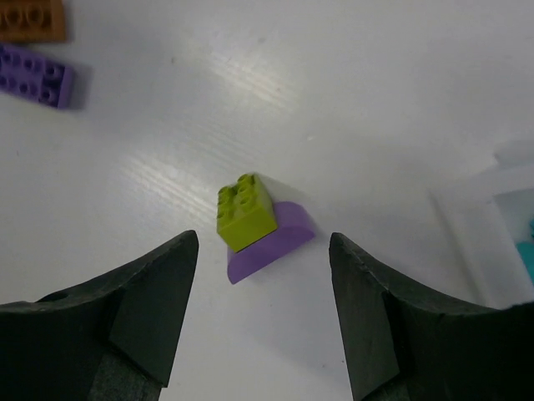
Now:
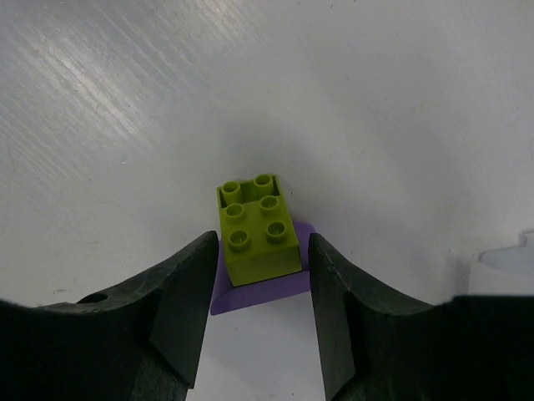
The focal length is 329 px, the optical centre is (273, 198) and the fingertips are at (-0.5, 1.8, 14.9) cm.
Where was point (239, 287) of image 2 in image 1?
[240, 252]
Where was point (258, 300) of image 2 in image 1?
[261, 264]
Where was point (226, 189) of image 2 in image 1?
[220, 192]
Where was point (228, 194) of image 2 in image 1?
[221, 194]
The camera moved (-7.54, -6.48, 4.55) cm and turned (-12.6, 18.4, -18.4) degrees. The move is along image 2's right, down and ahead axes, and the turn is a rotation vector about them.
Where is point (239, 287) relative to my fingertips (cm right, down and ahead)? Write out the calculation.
In image 1: (240, 252)
Lens distortion: small
With the camera's turn undone = (240, 252) rotated by (12.6, -18.4, 18.4) degrees = (123, 149)
Parallax in y = 149 - 287 = -138 px
Pixels from centre = 149 - 198 = -49 px
Depth = (focal length * move down - pixels from centre * move ahead) / parallax = (329 * (-6.48) - (-49) * 4.55) / (-138) = (-2131.92 - (-222.95)) / (-138) = -1908.97 / (-138) = 13.8 cm
Right of the camera = (x - centre x) * depth / focal length = (239 - 273) * 13.8 / 329 = -1.4 cm
Down from the camera = (y - centre y) * depth / focal length = (287 - 198) * 13.8 / 329 = 3.7 cm
Offset = (right, down, depth) - fingertips = (-1.4, 3.7, 13.8) - (-0.5, 1.8, 14.9) = (-0.9, 1.9, -1.1) cm
Is that point where the fingertips would close? yes
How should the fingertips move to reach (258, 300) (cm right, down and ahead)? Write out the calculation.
In image 1: (261, 264)
Lens distortion: small
With the camera's turn undone = (261, 264) rotated by (12.6, -18.4, 18.4) degrees = (143, 168)
Parallax in y = 168 - 300 = -132 px
Pixels from centre = 168 - 198 = -30 px
Depth = (focal length * move down - pixels from centre * move ahead) / parallax = (329 * (-6.48) - (-30) * 4.55) / (-132) = (-2131.92 - (-136.5)) / (-132) = -1995.42 / (-132) = 15.1 cm
Right of the camera = (x - centre x) * depth / focal length = (258 - 273) * 15.1 / 329 = -0.7 cm
Down from the camera = (y - centre y) * depth / focal length = (300 - 198) * 15.1 / 329 = 4.7 cm
Offset = (right, down, depth) - fingertips = (-0.7, 4.7, 15.1) - (-0.5, 1.8, 14.9) = (-0.2, 2.9, 0.2) cm
Is that point where the fingertips would close? no
